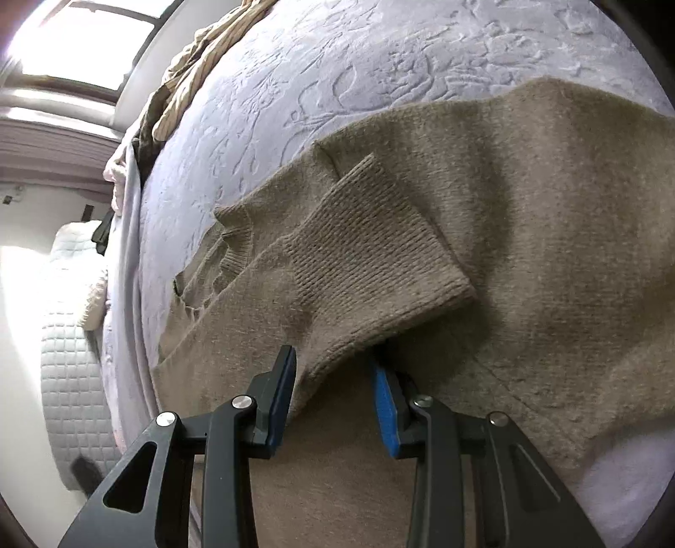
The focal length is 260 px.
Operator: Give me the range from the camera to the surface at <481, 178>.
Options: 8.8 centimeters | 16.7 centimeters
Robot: 8.8 centimeters
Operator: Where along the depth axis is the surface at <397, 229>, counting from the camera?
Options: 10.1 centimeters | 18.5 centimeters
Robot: 10.1 centimeters
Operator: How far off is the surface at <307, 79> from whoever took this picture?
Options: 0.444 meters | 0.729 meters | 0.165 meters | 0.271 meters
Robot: 0.165 meters
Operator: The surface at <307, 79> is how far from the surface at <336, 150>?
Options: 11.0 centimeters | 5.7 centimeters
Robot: 11.0 centimeters
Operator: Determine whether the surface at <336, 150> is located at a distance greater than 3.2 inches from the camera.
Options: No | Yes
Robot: Yes
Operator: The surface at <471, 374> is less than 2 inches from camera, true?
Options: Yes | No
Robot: No
